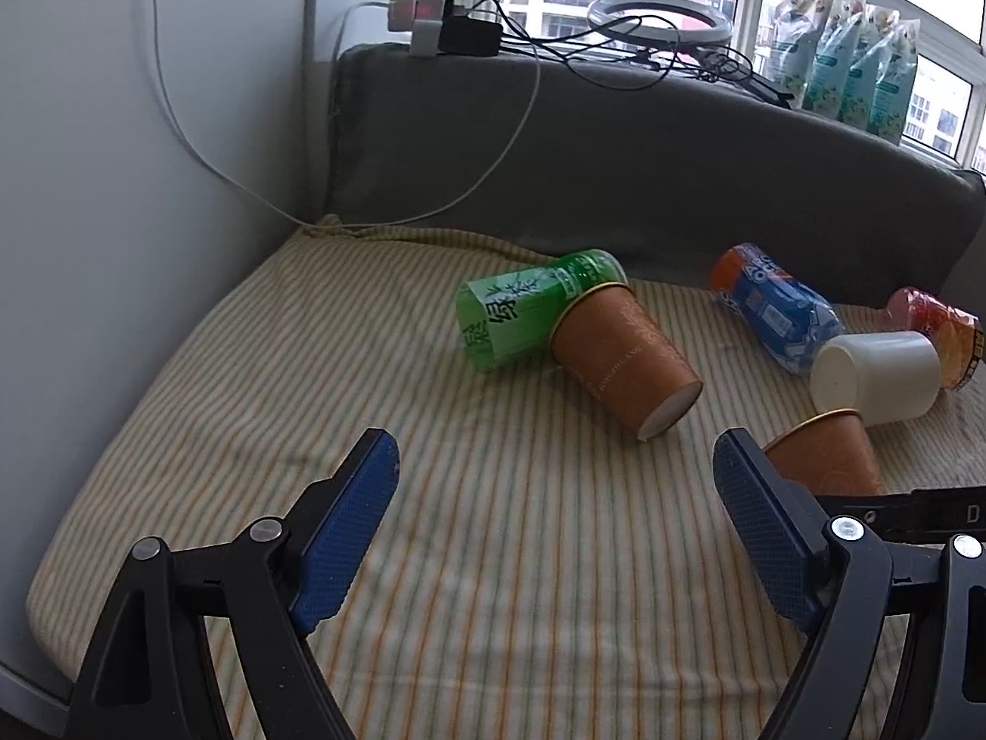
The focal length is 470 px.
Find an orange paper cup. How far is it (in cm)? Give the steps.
Position in the image: (604, 339)
Opposite edges: (592, 395), (659, 328)
Apparent span = √((659 − 592)² + (395 − 328)²) = 95 px
Physical span ≈ 5.8 cm
Depth = focal length × physical span ÷ apparent span = 470 × 5.8 ÷ 95 = 28.7 cm
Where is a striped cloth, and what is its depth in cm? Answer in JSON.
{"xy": [558, 582], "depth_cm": 19.4}
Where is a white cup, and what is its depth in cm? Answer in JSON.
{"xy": [887, 377], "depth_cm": 26.9}
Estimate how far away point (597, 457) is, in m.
0.269
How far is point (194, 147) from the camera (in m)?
0.300
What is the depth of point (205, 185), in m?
0.330
